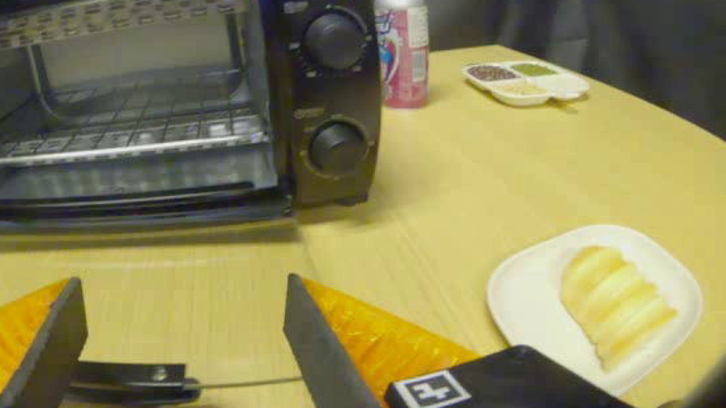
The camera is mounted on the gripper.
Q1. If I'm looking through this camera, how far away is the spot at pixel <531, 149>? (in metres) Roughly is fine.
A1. Approx. 0.44 m.

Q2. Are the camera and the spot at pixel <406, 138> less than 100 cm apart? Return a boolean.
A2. True

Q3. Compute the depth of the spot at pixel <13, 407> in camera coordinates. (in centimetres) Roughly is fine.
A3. Approx. 6 cm.

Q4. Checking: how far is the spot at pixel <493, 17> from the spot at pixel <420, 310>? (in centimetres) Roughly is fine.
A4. Approx. 73 cm.

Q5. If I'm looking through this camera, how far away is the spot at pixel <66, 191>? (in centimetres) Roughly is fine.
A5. Approx. 27 cm.

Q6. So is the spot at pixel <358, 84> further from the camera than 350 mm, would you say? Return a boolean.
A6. False

